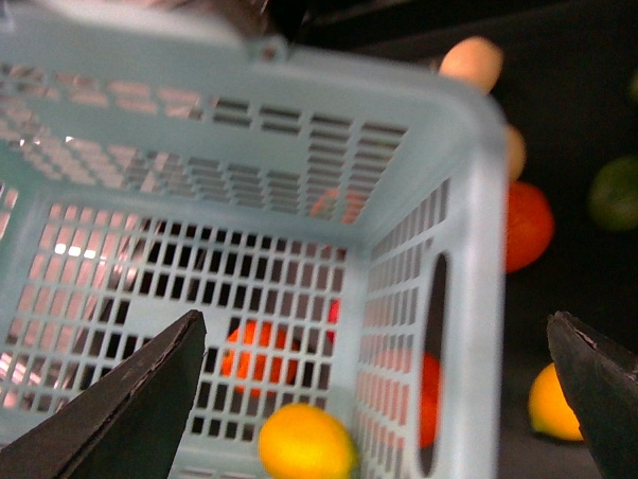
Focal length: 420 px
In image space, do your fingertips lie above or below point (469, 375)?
above
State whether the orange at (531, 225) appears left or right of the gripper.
right
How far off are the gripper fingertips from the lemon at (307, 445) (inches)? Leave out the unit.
9.1
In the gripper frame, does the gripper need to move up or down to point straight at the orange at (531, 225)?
down
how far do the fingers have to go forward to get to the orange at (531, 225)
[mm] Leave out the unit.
286
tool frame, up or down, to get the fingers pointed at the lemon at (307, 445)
down
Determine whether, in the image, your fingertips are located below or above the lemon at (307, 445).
above
